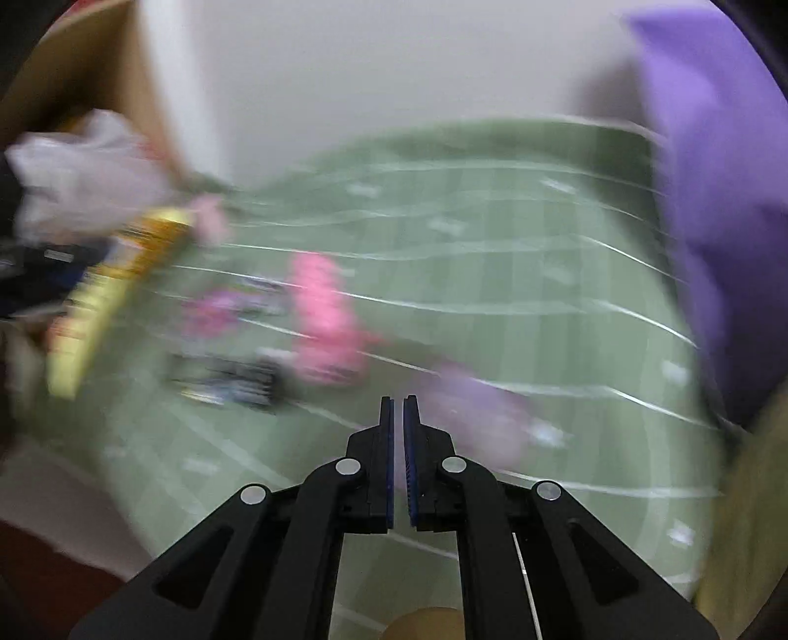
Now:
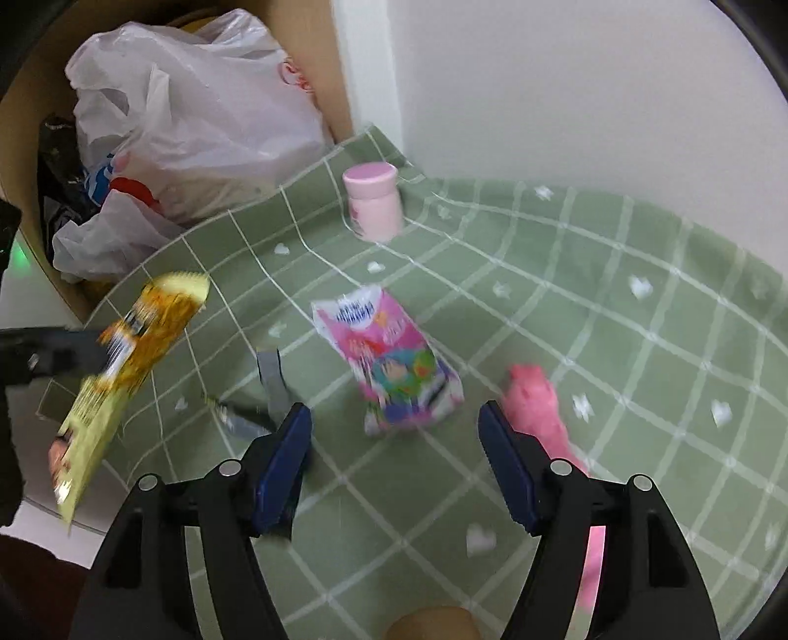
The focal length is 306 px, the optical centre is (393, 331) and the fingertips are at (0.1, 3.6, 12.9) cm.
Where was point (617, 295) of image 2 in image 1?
[345, 200]
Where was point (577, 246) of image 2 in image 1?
[332, 190]
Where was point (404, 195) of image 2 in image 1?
[233, 211]
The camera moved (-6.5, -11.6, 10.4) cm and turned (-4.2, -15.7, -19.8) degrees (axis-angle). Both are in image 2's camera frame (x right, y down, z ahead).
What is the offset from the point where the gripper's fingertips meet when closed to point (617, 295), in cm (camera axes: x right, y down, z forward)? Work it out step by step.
In image 1: (345, 200)
Lens distortion: too large to triangulate
Estimated depth ~ 16.9 cm
Right of the camera ~ 15.5 cm
Down from the camera ~ -2.5 cm
From the fingertips = (right, down, depth) - fingertips = (15.5, -2.5, 16.9) - (0.1, 3.6, 12.9) = (15.4, -6.1, 4.0) cm
Between the fingers? no
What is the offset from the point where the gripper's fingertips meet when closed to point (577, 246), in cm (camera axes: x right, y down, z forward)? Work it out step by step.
In image 1: (332, 190)
Lens distortion: too large to triangulate
Estimated depth ~ 19.1 cm
Right of the camera ~ 13.7 cm
Down from the camera ~ -6.3 cm
From the fingertips = (right, down, depth) - fingertips = (13.7, -6.3, 19.1) - (0.1, 3.6, 12.9) = (13.6, -9.9, 6.2) cm
Between the fingers? no
